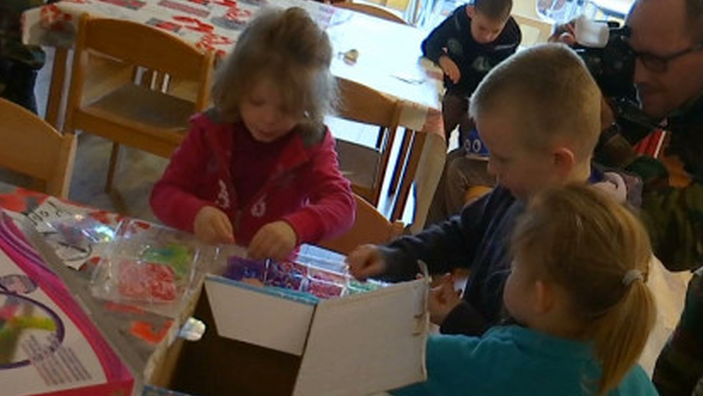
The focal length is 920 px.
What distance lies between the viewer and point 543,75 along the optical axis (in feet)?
4.50

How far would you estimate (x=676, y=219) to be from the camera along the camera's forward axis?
1396 mm

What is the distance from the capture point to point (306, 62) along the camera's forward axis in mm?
1695

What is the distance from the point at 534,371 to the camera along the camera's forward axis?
110 cm

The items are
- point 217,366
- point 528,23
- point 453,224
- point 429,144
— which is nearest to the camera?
point 217,366

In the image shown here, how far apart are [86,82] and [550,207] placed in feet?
7.02

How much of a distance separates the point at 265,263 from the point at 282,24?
532 mm

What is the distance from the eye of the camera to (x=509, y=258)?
1.38 metres

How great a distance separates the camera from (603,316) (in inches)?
42.8

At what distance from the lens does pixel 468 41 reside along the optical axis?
3576 mm

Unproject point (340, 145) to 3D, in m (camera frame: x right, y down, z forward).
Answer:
(-0.03, -0.17, 2.97)

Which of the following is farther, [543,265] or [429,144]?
[429,144]

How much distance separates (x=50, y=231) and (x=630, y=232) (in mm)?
784

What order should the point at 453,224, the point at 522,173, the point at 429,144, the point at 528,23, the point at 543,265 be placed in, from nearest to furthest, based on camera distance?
the point at 543,265, the point at 522,173, the point at 453,224, the point at 429,144, the point at 528,23

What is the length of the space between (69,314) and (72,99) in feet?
5.71

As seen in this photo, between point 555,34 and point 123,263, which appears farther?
point 555,34

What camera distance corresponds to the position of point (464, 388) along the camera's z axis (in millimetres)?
1109

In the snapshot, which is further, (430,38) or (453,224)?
(430,38)

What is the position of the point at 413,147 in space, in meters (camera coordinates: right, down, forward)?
(0.18, -0.15, 2.72)

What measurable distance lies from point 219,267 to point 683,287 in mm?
3241

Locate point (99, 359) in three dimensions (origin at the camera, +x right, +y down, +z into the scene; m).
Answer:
(-0.27, 0.17, 1.02)

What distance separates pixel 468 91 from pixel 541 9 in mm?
1871

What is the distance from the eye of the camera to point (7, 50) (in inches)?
141
